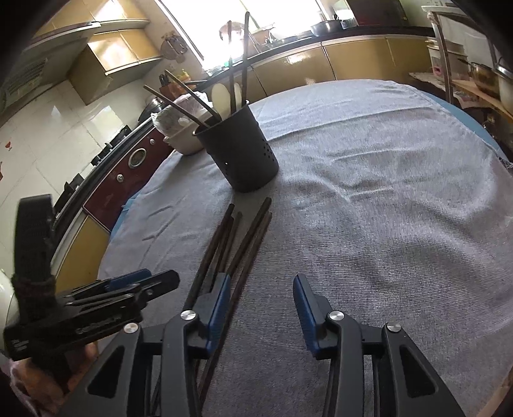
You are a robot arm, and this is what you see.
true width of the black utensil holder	69 mm
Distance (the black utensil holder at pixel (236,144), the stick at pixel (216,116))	71 mm
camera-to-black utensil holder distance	208 mm
